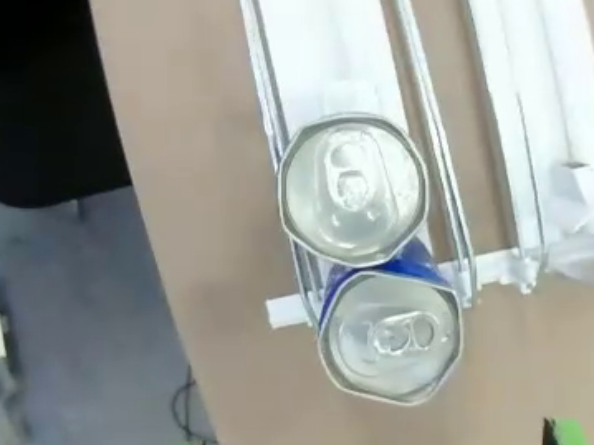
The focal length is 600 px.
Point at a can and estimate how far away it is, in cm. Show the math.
Position in the image: (354, 202)
Endpoints: (353, 114), (353, 267)
Apparent size = 267 − 114 = 153 px
Actual size ≈ 5.0 cm
Distance from the camera = focal length × actual size ÷ apparent size = 600 × 5.0 ÷ 153 = 19.6 cm
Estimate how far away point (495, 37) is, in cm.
31.1
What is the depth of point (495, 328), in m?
0.355
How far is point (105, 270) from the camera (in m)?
1.268
